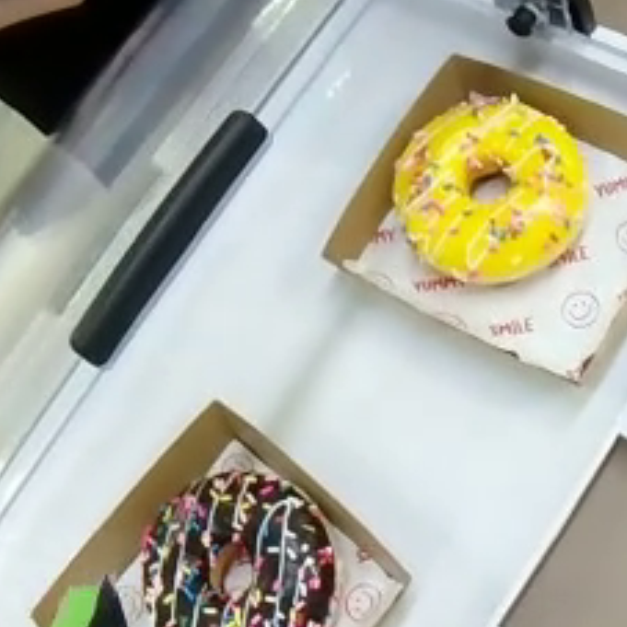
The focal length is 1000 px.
**dist the yellow donut at (473, 238) to the sprinkled chocolate donut at (233, 515)? Use inches. No need to be exact. Return JSON.**
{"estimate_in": 6}

**depth of the sprinkled chocolate donut at (233, 515)
Use inches. No need to be exact. Return JSON.**
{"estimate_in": 17}

**What's the minimum gripper opening that fits around the yellow donut at (473, 238)? Use inches. No need to be exact. Return JSON.**
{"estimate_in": 4}

